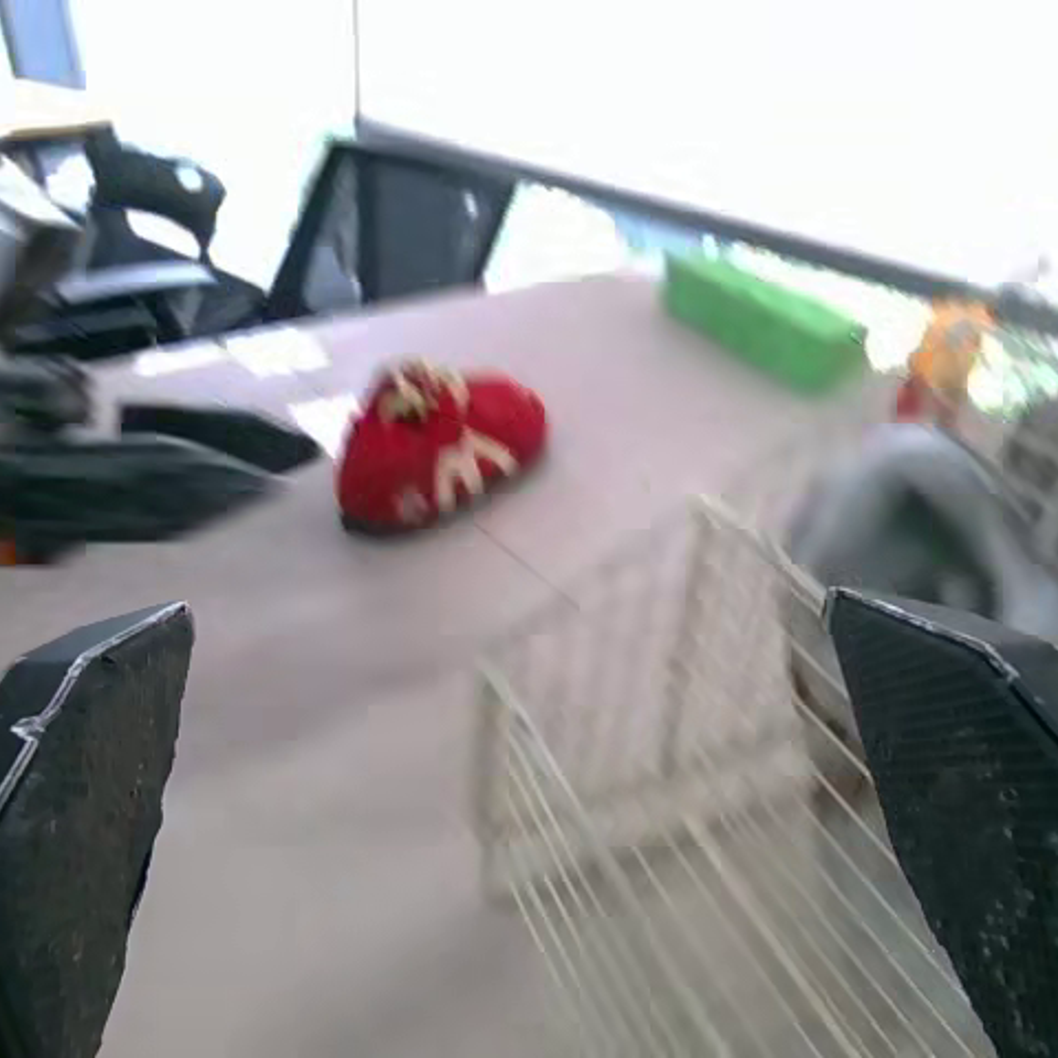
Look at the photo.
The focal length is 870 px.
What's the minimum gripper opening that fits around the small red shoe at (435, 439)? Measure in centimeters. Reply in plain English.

Width-wise, the small red shoe at (435, 439) comes in at 7.6 cm.

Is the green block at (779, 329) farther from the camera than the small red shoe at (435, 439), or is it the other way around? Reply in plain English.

Of the green block at (779, 329) and the small red shoe at (435, 439), the one sitting further away is the green block.

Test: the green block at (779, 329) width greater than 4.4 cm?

Yes

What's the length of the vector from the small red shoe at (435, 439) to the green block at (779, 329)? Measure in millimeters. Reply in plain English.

Measured in 3D, the distance from the small red shoe at (435, 439) to the green block at (779, 329) is 343 mm.

